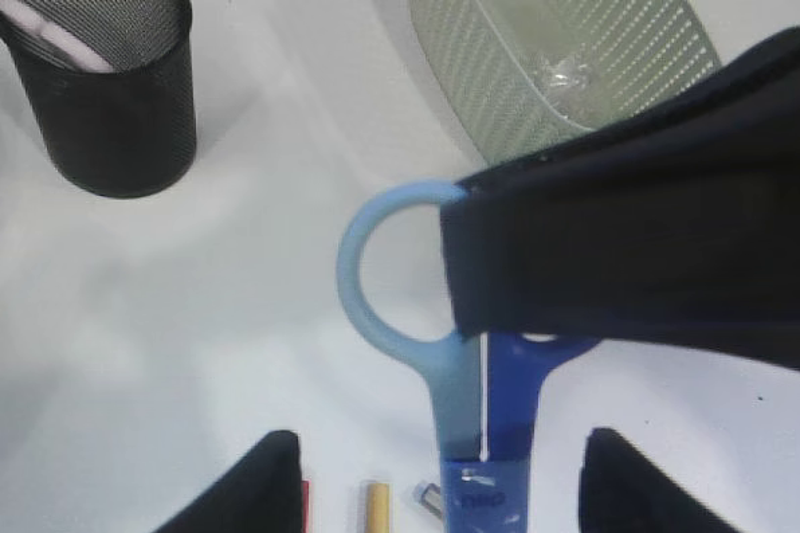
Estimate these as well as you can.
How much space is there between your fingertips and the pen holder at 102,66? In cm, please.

~26.8 centimeters

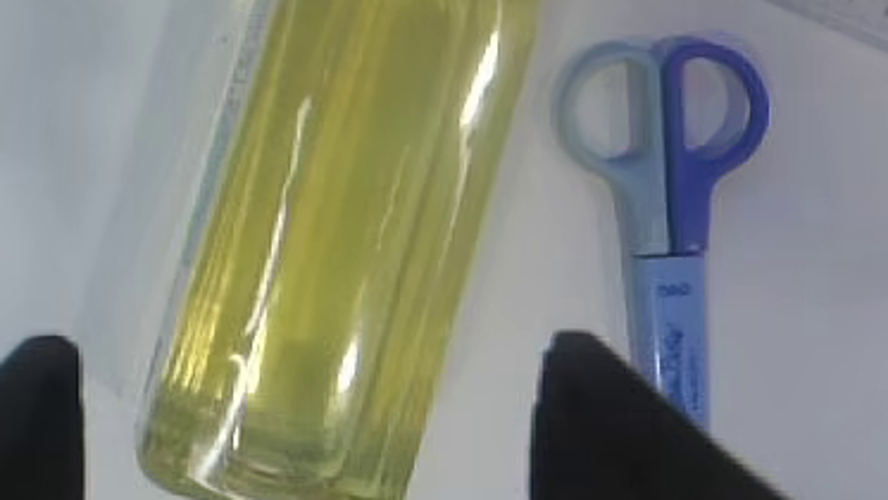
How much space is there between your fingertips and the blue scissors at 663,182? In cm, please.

~20.6 centimeters

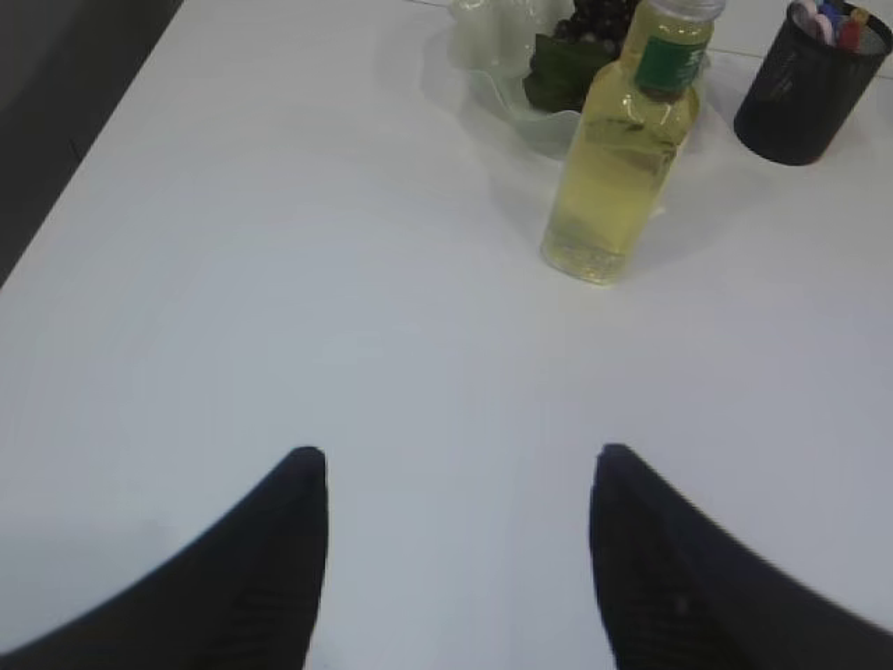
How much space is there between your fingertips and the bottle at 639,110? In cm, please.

~30.7 centimeters

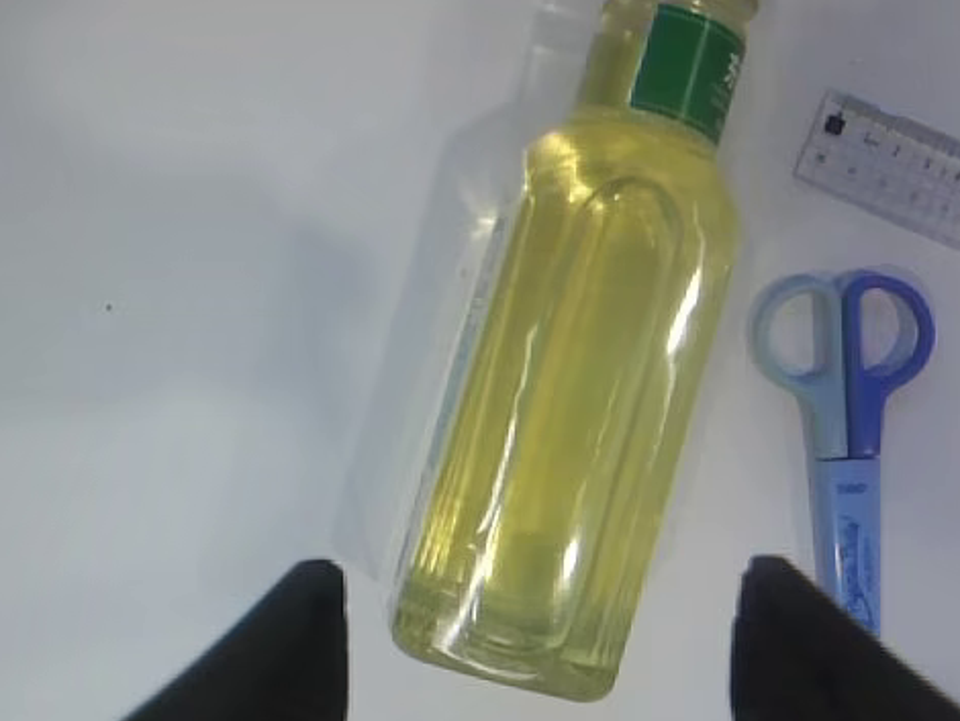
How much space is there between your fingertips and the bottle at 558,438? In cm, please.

~12.3 centimeters

